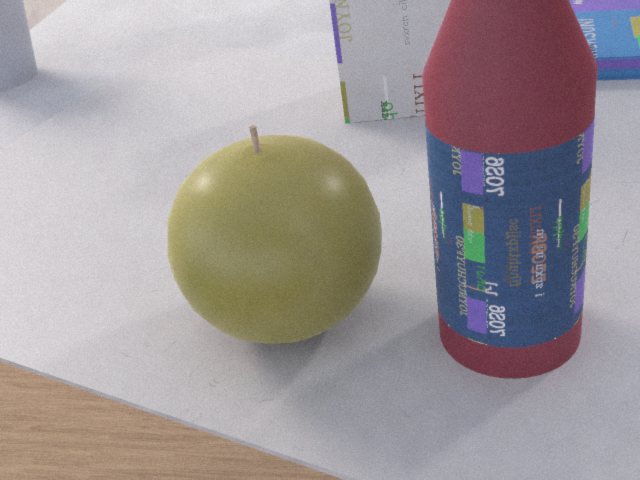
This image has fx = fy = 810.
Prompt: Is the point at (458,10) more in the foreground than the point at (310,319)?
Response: yes

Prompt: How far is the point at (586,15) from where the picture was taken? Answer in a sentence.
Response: I'd say 53.0 cm.

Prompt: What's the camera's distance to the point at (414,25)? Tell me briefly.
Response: Estimated at 44.1 cm.

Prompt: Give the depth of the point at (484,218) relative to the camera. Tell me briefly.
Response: Roughly 25.6 cm from the viewpoint.

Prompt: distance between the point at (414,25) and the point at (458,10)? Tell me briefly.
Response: Somewhere around 21.2 cm.

